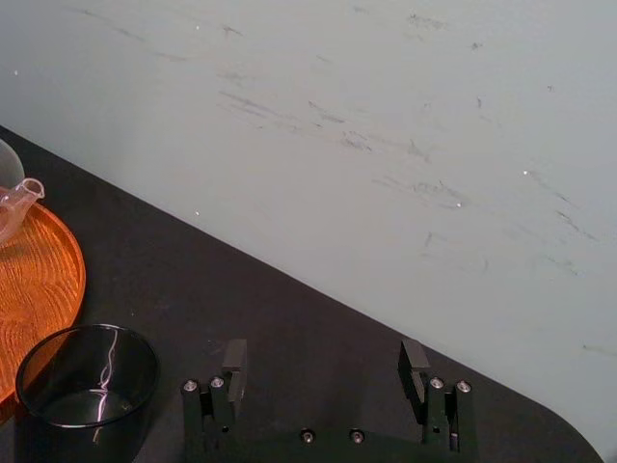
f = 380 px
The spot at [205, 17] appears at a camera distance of 0.377 metres.
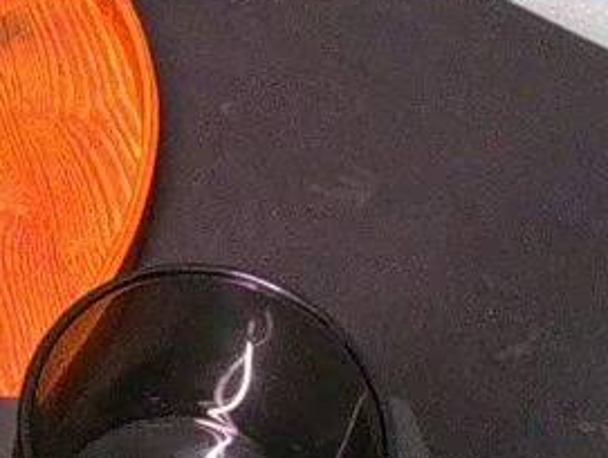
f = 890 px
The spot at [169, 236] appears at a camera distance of 0.256 metres.
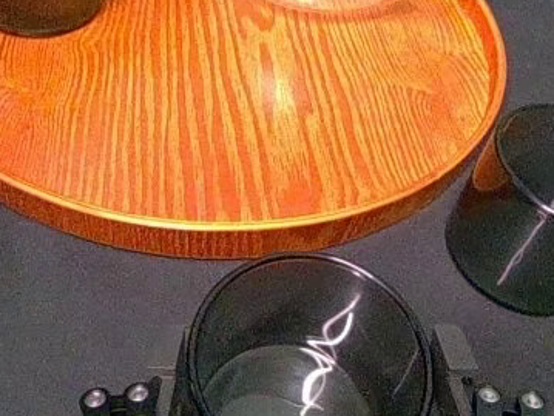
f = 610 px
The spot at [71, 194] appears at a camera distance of 0.254 metres.
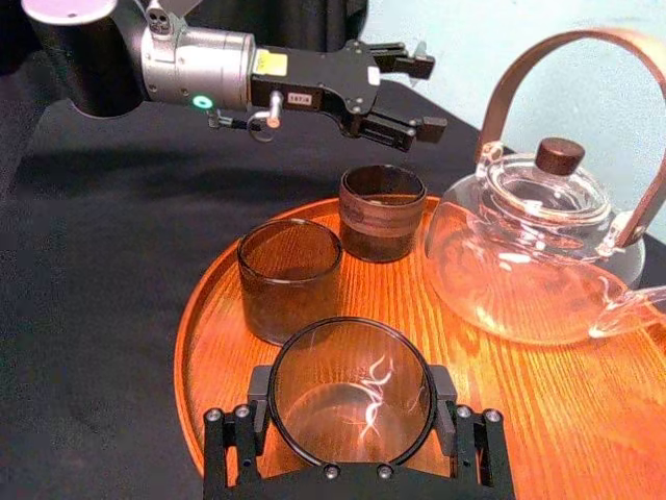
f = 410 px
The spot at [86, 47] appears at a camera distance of 0.276 metres.
